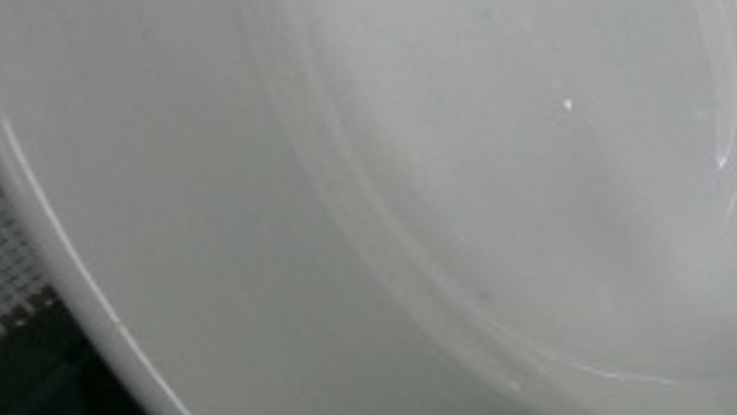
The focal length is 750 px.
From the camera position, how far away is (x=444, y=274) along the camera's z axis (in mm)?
112

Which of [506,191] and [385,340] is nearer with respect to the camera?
[385,340]

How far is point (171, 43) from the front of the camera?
0.081 m

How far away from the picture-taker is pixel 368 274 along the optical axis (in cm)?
9.3

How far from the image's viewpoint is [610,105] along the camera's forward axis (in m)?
0.145

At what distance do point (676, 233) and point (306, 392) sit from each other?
0.096m

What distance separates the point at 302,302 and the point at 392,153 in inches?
1.61

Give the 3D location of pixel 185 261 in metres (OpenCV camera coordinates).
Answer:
(-0.017, 0.005, 0.075)

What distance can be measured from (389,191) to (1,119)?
0.184 ft

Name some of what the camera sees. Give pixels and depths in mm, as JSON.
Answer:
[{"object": "plate", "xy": [461, 167], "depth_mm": 126}]

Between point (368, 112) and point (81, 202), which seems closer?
point (81, 202)

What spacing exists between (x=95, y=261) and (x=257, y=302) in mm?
17

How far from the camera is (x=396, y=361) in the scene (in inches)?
3.53

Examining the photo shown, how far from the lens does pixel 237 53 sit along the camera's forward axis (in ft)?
0.287

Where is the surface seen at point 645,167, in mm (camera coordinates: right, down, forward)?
(56, -8, 146)

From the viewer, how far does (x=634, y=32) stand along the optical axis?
5.96 inches

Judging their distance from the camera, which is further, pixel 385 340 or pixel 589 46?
pixel 589 46

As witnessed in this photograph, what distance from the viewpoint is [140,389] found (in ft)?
0.223
